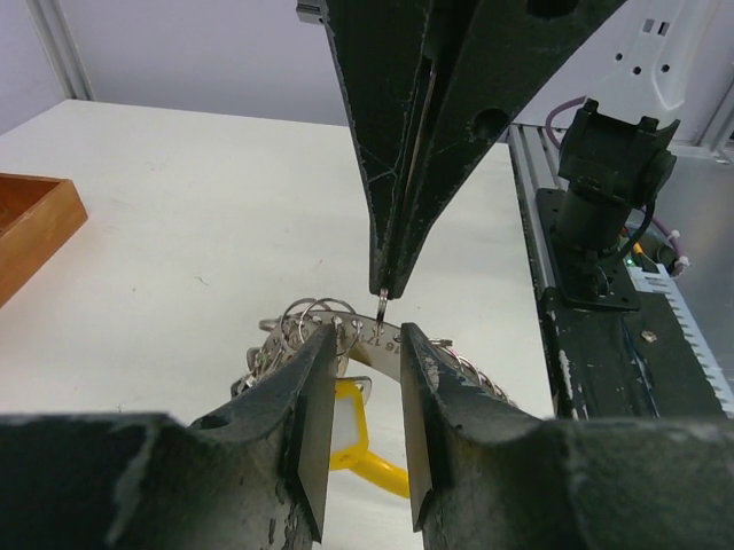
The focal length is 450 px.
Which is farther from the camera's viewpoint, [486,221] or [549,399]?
[486,221]

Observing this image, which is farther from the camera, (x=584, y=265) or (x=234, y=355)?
(x=584, y=265)

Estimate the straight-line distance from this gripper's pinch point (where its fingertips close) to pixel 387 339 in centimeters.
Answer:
1.4

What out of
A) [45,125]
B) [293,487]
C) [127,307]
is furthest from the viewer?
[45,125]

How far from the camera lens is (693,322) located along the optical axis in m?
0.394

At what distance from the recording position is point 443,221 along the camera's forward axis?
0.500 metres

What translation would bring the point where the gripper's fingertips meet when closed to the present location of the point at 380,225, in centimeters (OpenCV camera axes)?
(0.4, -3.3, -2.0)

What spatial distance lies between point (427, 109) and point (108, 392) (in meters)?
0.325

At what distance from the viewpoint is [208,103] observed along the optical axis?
2.444 feet

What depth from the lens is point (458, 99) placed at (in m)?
0.092

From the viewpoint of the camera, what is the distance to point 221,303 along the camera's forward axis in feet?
1.285

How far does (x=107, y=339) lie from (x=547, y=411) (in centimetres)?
34.5

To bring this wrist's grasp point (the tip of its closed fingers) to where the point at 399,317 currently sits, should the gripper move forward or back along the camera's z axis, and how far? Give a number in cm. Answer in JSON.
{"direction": "forward", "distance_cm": 23.9}

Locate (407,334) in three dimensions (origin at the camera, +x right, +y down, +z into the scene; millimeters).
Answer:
(10, 17, 129)

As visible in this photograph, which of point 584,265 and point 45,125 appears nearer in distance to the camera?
point 584,265

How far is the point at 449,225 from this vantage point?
0.496 meters

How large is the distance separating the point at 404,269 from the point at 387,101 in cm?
6.0

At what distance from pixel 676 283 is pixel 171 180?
56.6 centimetres

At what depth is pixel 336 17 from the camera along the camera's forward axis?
0.261 ft

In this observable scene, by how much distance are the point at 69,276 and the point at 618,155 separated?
0.494m

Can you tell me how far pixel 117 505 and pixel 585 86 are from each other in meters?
0.769

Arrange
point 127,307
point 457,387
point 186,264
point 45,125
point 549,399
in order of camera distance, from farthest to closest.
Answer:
point 45,125, point 186,264, point 127,307, point 549,399, point 457,387

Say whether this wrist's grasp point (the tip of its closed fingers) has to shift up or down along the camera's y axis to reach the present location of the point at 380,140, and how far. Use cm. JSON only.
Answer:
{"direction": "up", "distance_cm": 5.1}

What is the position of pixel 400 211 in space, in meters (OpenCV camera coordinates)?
(0.007, -0.018, 0.125)

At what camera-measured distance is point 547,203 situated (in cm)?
52.0

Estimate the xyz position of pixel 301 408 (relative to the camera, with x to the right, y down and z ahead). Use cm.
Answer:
(-1.3, 2.5, 8.2)

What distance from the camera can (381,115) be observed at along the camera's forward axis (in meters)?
0.099
